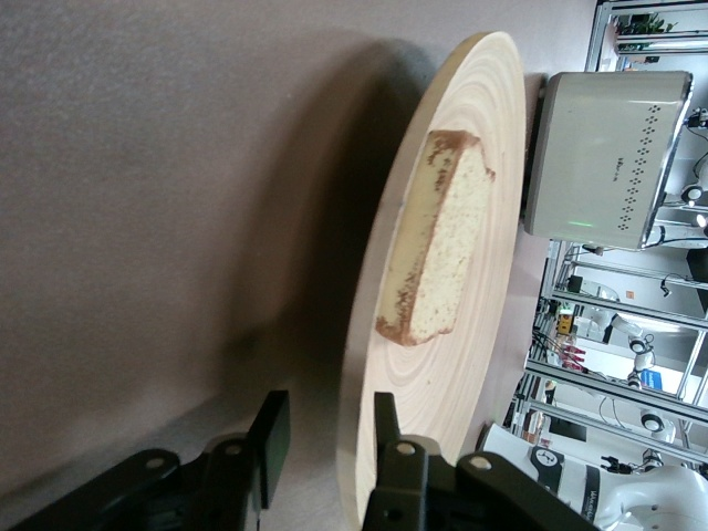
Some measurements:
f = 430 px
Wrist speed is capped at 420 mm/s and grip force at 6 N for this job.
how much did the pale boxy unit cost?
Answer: Can't tell its price from the photo.
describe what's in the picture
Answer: A slice of bread sits on a round wooden plate in front of a black gripper, with a pale box and lab equipment in the background.
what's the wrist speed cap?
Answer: The wrist speed cap is 420 mm/s.
Tell me the depth offset from pixel (23, 401) to the plate at (443, 387). Reply in plain English.
Answer: The plate at (443, 387) is farther from the camera than pixel (23, 401) by 23.9 cm.
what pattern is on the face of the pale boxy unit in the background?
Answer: rows of small dark dots
What's the distance to pixel (226, 206) from the camera position? Reply in plain English.
Answer: The depth of pixel (226, 206) is 13.7 cm.
Along the viewing direction, how far away is the toast at (447, 248)? Reply in plain English.
Answer: Along the camera's viewing axis, the toast at (447, 248) is 20.5 cm out.
